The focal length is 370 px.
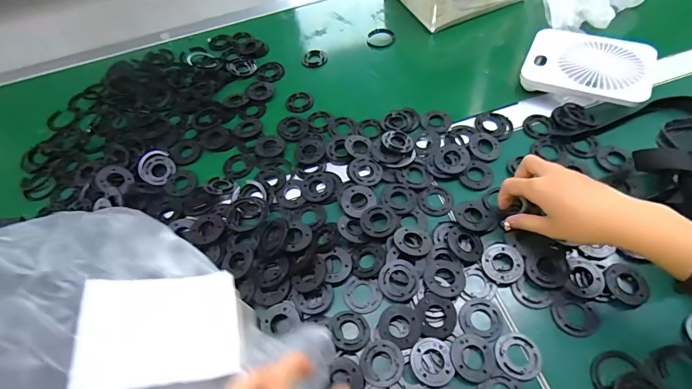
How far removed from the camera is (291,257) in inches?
17.23

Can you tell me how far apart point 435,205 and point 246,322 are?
11.02 inches

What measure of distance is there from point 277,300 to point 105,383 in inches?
7.85

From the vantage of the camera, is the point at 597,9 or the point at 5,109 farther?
the point at 5,109

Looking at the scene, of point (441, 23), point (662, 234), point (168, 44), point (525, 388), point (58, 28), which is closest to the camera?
point (662, 234)

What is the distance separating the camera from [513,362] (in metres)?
0.370

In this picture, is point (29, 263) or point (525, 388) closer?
point (29, 263)

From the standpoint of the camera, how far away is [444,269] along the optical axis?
41.4cm

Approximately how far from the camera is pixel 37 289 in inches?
10.22

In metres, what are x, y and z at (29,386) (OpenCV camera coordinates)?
(-0.192, 0.117, 0.224)

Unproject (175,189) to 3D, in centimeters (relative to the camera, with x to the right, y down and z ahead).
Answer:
(-24.1, -0.8, 52.1)

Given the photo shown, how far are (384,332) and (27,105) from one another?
150.9 centimetres

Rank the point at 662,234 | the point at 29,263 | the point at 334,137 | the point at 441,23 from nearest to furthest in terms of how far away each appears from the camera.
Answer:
the point at 29,263 < the point at 662,234 < the point at 334,137 < the point at 441,23

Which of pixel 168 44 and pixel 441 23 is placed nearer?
pixel 441 23

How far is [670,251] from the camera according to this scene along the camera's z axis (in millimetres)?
305

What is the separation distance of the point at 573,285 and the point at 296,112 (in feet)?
1.442

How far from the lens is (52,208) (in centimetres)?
52.3

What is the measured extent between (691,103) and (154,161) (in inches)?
29.96

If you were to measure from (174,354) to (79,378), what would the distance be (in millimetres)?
54

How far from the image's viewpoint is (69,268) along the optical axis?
273mm

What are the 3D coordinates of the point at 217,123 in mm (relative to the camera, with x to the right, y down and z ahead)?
(-203, -112, 582)

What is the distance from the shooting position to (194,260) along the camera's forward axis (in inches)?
12.50

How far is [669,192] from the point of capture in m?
0.432
